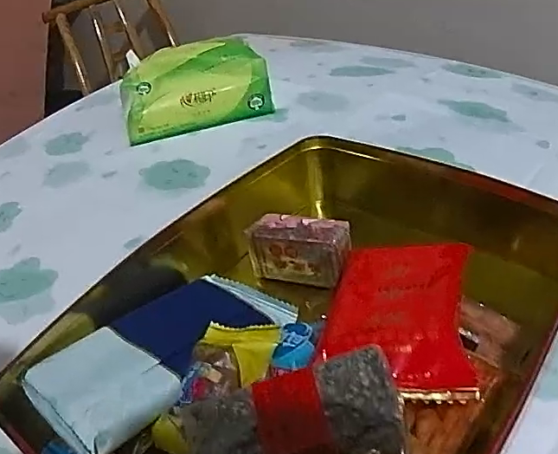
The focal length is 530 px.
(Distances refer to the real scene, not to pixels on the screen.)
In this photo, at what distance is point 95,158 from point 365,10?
42.31 inches

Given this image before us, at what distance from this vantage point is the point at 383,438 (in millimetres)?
127

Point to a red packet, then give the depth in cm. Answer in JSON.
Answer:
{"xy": [399, 313], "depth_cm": 19.4}

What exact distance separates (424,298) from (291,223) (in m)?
0.094

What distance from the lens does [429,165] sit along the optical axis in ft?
0.929

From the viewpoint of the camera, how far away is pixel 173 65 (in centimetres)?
47.8

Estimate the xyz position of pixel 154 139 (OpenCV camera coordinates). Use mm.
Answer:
(-115, -84, 479)

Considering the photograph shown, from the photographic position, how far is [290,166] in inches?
12.31

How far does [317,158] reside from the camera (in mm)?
323

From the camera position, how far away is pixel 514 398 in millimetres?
153

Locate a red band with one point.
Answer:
(296,416)

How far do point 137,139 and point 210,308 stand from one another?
0.279 metres

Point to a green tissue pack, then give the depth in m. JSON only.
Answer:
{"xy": [195, 92], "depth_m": 0.467}

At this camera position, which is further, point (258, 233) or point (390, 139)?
point (390, 139)

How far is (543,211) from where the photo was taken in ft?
0.809

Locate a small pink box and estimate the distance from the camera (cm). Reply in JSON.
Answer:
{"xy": [298, 247], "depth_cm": 27.0}

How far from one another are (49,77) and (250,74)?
7.216 ft

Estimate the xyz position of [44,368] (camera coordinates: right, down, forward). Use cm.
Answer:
(-9.9, 5.2, 20.1)

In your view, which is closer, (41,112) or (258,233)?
(258,233)

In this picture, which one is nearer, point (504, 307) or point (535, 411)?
point (535, 411)

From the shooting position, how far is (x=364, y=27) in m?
1.363
